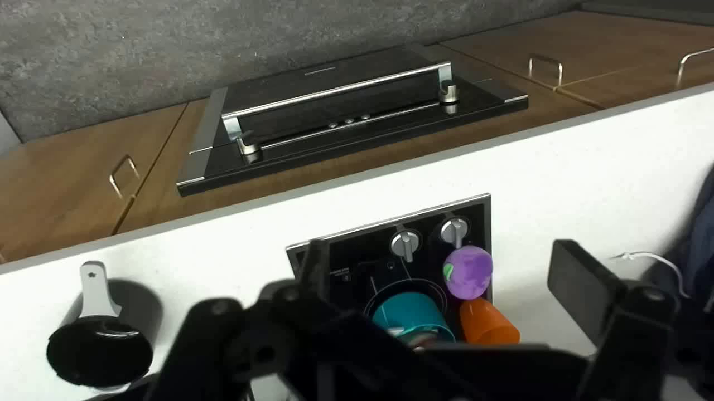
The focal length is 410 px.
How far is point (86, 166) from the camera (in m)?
0.880
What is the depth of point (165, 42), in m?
1.198
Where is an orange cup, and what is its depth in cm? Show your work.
Pixel: (489, 330)
Edge pixels: (461, 321), (508, 321)
Size in pixels = 508 - 461 = 47 px
Actual size ~ 7.6 cm
Distance from the camera = focal length * actual size / size in pixels = 410 * 7.6 / 47 = 66.3 cm
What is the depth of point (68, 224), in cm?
64.3
